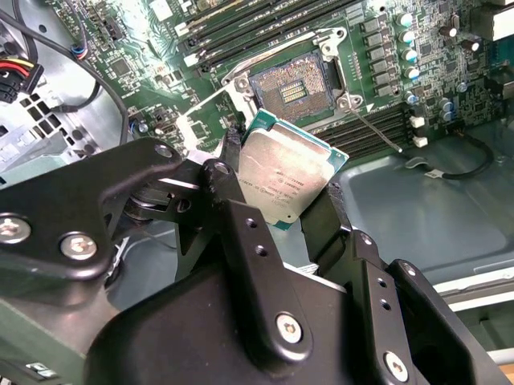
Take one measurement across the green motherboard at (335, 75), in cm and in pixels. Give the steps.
Physical size ~ 31.0 cm
Opposite edges: (103, 75), (485, 75)
Size in pixels = 485 - 103 = 382 px
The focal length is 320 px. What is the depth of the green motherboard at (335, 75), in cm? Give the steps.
Depth = focal length * physical size / size in pixels = 320 * 31.0 / 382 = 26.0 cm
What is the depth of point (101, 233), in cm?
6.9
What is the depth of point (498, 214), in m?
0.209
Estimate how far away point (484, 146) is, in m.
0.248
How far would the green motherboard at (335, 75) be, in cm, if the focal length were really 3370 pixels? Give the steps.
Depth = focal length * physical size / size in pixels = 3370 * 31.0 / 382 = 273.5 cm
